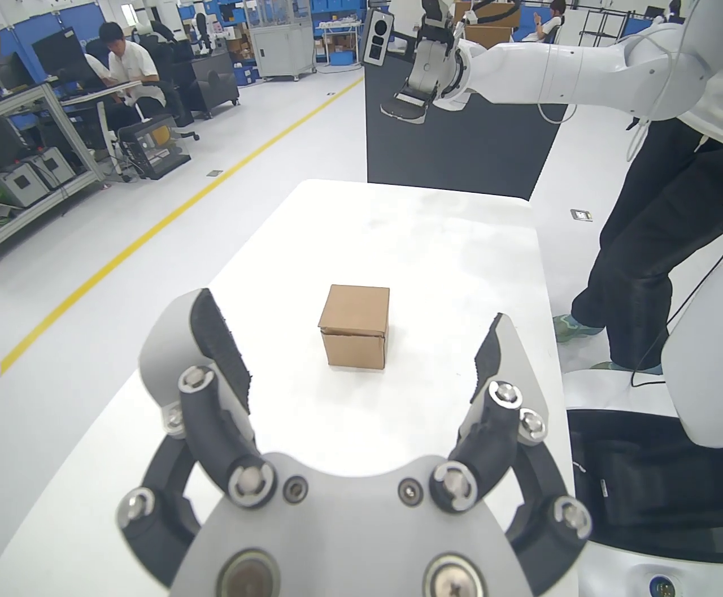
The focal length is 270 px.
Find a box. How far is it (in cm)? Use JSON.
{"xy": [355, 316], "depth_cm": 33.3}
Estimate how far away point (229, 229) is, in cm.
181.9
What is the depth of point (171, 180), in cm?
244.3
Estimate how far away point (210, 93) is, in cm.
354.3
